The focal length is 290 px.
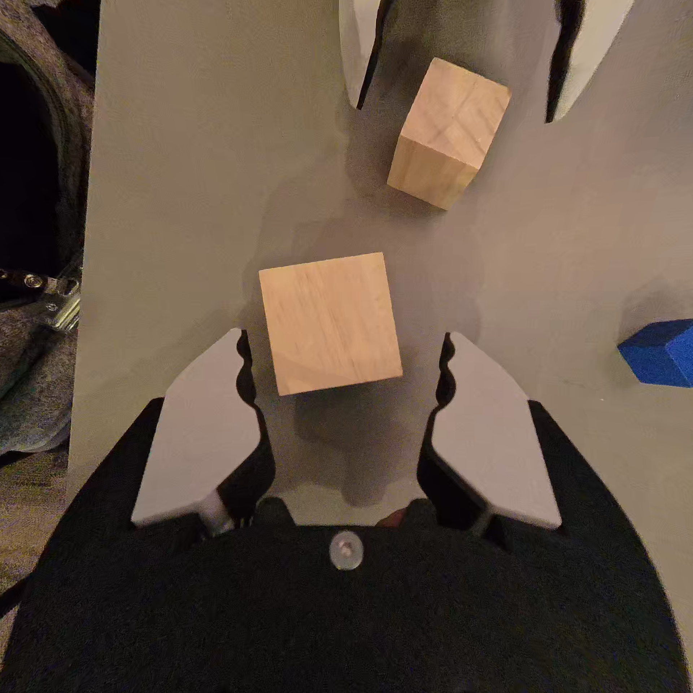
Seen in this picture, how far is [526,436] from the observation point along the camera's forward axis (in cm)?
7.6

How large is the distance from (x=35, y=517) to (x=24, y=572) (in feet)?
0.58

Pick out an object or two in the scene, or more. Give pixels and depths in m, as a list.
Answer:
- grey table (187, 187): 0.166 m
- grey felt bag (37, 375): 0.248 m
- smaller cube (450, 131): 0.128 m
- big wooden cube (330, 322): 0.116 m

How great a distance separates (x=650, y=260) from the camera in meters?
0.17

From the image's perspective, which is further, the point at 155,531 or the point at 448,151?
the point at 448,151

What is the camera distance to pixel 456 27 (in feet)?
0.55

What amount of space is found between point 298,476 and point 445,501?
11.3cm

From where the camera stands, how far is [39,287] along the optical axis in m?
0.20

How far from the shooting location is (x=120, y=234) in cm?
16.5

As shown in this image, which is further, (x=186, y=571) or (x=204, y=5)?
(x=204, y=5)

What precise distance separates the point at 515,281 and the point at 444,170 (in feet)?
0.24

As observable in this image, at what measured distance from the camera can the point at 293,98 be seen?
16.7 centimetres

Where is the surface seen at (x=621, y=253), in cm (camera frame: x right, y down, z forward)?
(15.8, -5.3, 16.7)

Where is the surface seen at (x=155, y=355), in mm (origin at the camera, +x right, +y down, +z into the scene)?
(-109, 5, 165)

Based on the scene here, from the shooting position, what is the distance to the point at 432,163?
0.14 meters

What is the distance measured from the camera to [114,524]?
0.06 meters

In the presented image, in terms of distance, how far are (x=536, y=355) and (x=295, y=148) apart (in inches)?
7.18

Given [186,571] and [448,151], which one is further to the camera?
[448,151]
